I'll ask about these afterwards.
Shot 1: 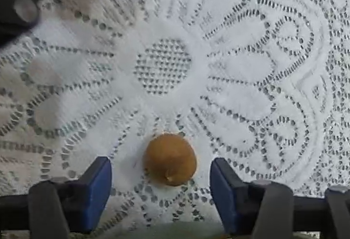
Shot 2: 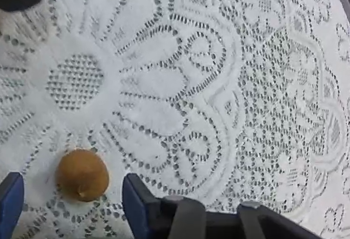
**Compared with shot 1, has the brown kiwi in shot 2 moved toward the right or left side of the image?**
left

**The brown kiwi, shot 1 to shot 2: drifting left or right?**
left

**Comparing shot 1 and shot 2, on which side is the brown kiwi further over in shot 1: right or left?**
right

